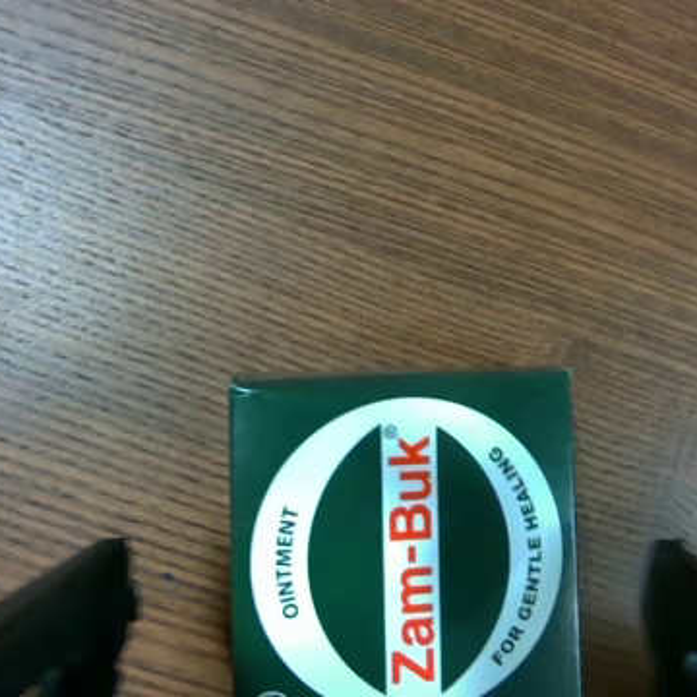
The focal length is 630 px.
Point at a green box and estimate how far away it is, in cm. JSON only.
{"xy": [405, 486], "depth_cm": 11.0}
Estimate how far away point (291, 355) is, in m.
0.134
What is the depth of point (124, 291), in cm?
13.0
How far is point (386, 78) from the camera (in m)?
0.141
